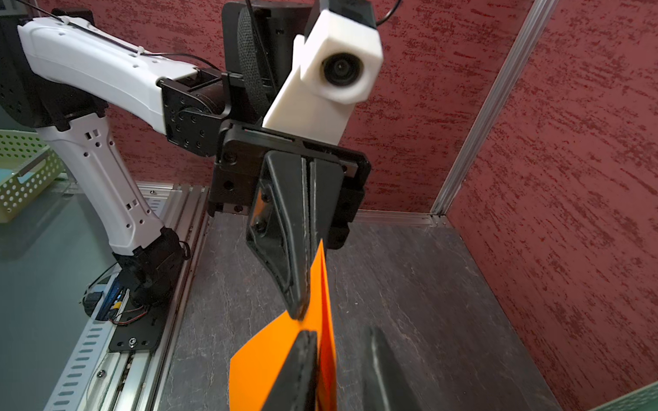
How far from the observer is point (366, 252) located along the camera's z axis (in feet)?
2.493

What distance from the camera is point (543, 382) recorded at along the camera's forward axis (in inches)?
23.80

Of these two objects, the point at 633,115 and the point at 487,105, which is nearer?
the point at 633,115

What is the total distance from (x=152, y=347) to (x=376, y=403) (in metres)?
0.551

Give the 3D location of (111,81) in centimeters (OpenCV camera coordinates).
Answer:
(-21.3, -11.4, 28.1)

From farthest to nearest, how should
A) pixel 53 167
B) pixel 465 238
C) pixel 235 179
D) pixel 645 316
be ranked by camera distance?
pixel 465 238 → pixel 53 167 → pixel 645 316 → pixel 235 179

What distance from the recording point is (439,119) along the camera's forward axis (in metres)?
0.770

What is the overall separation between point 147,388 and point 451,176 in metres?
0.847

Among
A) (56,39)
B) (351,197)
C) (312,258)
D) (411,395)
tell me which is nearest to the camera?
(411,395)

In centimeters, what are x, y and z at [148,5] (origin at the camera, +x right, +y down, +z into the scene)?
(-34.2, -35.4, 53.1)

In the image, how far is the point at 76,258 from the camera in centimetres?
59.3

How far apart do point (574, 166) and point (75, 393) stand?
0.923 meters

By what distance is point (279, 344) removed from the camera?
14.7 cm

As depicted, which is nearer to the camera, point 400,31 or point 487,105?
point 400,31

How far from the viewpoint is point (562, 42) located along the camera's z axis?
58.1cm

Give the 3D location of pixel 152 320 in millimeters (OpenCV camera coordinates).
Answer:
(-308, 185, 533)

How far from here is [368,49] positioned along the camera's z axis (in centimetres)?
12.5

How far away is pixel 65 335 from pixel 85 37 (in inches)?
17.75

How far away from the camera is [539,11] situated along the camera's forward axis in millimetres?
599

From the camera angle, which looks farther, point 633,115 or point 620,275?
point 620,275

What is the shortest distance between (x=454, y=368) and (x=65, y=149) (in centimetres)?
71.3

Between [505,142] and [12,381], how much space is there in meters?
1.025

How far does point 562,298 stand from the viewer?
59.6cm
